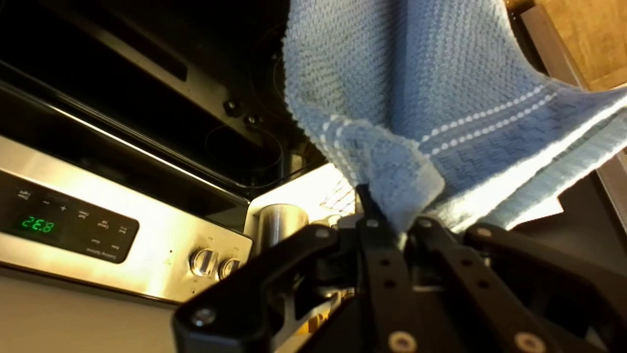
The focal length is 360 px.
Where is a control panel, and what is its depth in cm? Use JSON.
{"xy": [74, 221], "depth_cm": 54.2}
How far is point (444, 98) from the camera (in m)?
0.169
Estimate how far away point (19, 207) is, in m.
0.497
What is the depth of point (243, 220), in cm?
88.3
